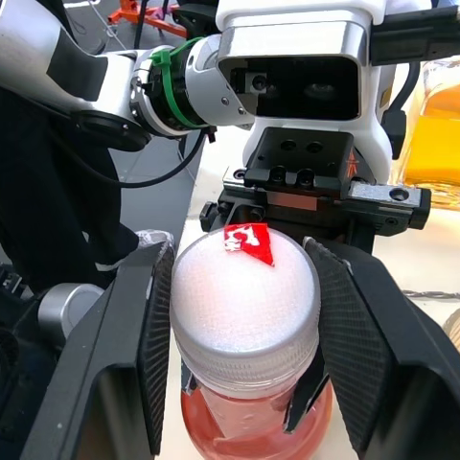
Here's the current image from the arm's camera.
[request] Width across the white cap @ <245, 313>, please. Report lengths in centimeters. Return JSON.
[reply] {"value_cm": 3.4}
